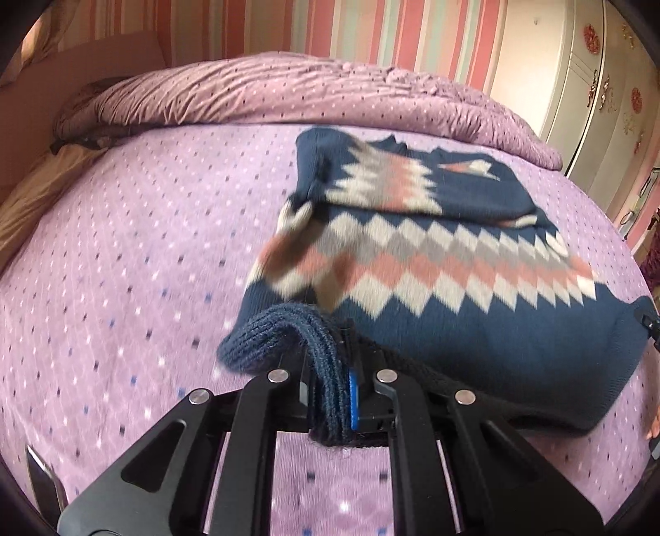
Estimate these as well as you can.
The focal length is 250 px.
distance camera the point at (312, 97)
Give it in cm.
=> About 56.6 centimeters.
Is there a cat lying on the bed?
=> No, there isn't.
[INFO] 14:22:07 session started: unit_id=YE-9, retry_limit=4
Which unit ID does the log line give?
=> The unit ID is YE-9.
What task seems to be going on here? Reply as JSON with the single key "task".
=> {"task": "folding a garment on a bed"}
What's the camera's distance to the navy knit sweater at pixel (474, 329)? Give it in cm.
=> About 21.7 centimeters.
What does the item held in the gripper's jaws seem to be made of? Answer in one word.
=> Knit
